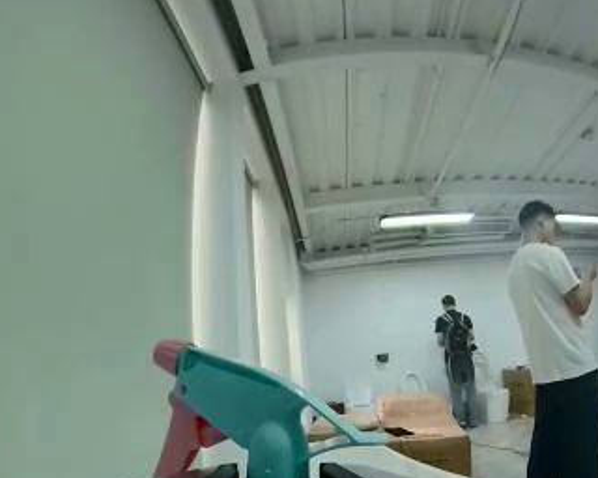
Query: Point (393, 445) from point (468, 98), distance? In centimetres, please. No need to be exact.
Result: 270 centimetres
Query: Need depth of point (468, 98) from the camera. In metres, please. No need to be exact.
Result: 2.19 metres
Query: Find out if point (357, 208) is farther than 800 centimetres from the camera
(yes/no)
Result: no
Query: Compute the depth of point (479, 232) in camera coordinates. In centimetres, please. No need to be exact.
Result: 397 centimetres
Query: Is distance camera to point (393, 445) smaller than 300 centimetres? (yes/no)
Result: yes
